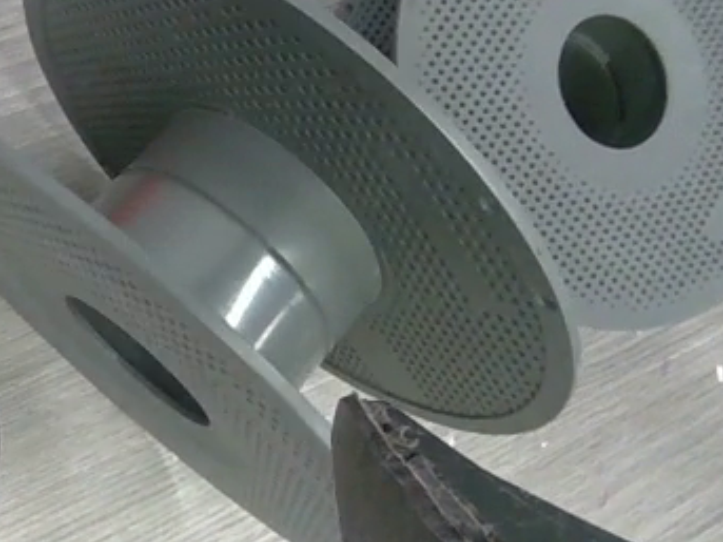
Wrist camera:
d(the upright spool at (241, 226), the spot at pixel (388, 228)) (centimeters) ... 3.6
the upright spool at (241, 226) depth estimate (centimeters) ... 22.9
camera depth of the spot at pixel (407, 397) (centimeters) ... 29.7
the spot at pixel (237, 150) range from camera (centimeters) ... 23.2
spatial distance the spot at pixel (688, 233) to the spot at pixel (574, 51) (centimeters) ... 8.7
deeper object, the spot at pixel (688, 233) vs the spot at pixel (20, 502) ... spot at pixel (688, 233)
less depth (the spot at pixel (388, 228) vs the spot at pixel (475, 173)) ... spot at pixel (475, 173)
